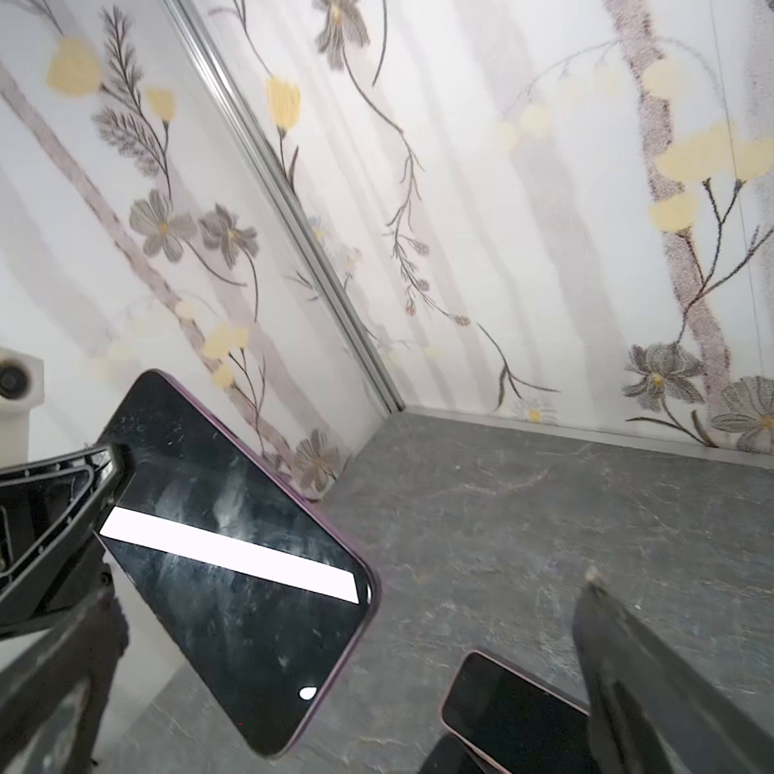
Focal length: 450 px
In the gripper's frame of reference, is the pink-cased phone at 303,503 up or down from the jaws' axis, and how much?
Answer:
0.035 m down
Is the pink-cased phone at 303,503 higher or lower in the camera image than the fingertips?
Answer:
Higher
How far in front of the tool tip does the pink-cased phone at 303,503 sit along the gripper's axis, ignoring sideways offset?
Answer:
0.068 m
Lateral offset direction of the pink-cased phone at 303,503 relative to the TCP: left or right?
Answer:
Left
